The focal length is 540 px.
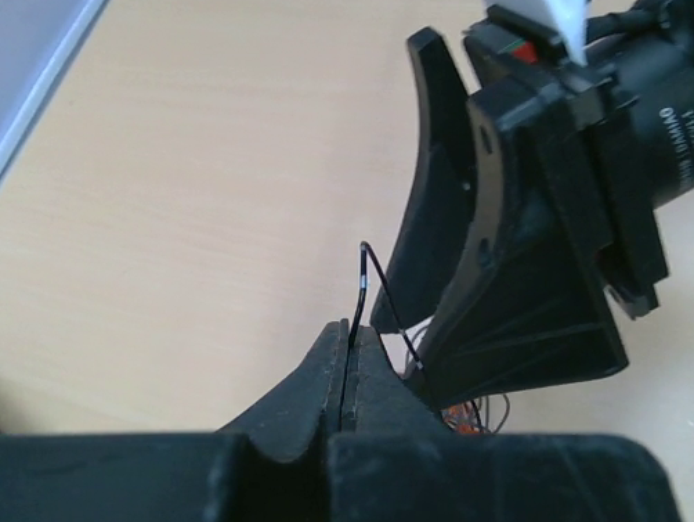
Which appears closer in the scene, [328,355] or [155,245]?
[328,355]

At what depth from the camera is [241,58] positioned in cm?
50.3

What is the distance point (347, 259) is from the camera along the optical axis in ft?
1.298

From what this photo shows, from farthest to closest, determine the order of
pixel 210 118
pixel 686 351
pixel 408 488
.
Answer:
pixel 210 118
pixel 686 351
pixel 408 488

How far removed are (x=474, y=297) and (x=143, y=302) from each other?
0.323m

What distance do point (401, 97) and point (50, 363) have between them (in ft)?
1.130

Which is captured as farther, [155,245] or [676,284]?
[155,245]

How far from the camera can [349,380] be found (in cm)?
10.2

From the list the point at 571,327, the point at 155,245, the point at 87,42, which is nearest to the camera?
the point at 571,327

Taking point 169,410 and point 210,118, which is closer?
point 169,410

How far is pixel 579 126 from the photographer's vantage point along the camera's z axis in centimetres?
13.1

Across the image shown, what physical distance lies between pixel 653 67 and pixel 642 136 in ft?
0.066

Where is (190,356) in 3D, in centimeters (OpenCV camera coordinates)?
(-11.3, 6.9, 39.4)

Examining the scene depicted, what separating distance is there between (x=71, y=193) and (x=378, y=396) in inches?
18.52

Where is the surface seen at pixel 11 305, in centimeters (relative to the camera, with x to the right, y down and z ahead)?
(-27.3, 3.6, 45.0)

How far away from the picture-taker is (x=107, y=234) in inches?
17.98

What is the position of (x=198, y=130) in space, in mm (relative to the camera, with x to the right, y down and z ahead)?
(-129, -113, 479)

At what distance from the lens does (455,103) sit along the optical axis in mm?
192

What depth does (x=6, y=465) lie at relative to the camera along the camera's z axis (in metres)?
0.034

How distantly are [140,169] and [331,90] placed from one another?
178mm

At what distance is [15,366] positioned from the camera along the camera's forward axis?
0.425 m

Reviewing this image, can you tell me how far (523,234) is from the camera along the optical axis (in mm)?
149

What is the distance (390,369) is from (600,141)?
0.271 ft
